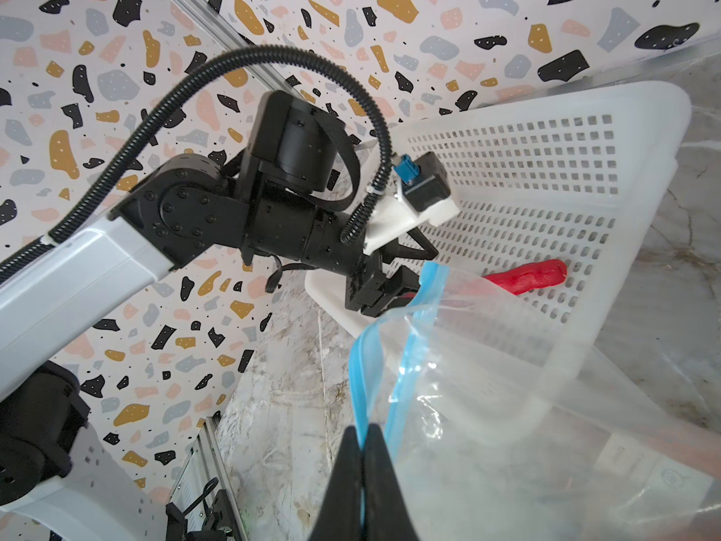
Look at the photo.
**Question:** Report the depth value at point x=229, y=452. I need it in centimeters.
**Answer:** approx. 59.5 cm

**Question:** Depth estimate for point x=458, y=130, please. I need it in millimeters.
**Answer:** approx. 376 mm

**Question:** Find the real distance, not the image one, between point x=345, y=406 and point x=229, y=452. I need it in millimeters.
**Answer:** approx. 324 mm

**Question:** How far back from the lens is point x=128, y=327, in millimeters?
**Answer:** approx. 627 mm

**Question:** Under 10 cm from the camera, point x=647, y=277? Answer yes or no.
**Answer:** no

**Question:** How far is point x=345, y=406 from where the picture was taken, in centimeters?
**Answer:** approx. 42.9 cm

